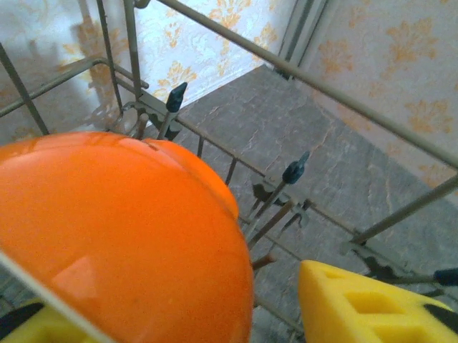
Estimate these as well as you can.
tip-to-tines @ column 293, row 172 offset	3.3 cm to the right; 0.5 cm up; 6.6 cm forward
